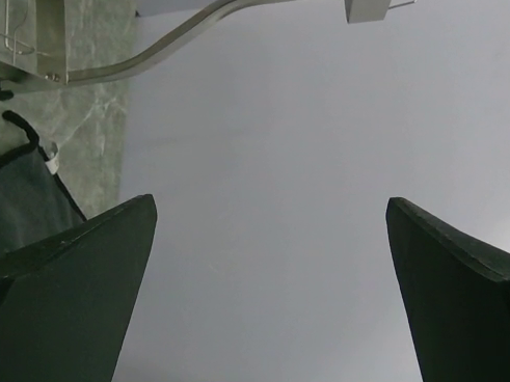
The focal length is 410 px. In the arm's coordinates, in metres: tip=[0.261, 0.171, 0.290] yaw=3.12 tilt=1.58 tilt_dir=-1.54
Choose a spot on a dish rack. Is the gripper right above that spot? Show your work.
Dish rack: pixel (18, 47)
Going straight down, the gripper lands: left of the picture
Offset right in the picture ≈ 0.066 m
Offset up in the picture ≈ 0.285 m
Picture right, in the arm's axes = (cos(yaw), sin(yaw)) = (cos(3.12), sin(3.12)) = (-1.000, 0.022)
Picture up, in the arm's axes = (-sin(yaw), cos(yaw)) = (-0.022, -1.000)
Move = offset right × picture right + offset up × picture up = 0.066 × (-1.000, 0.022) + 0.285 × (-0.022, -1.000) = (-0.072, -0.284) m
Target = tip + move = (0.261, 0.171) + (-0.072, -0.284) = (0.189, -0.113) m
Length of the move = √((-0.072)² + (-0.284)²) = 0.293 m
Lined up (within 0.02 m)? 0.293 ≥ 0.02, so no
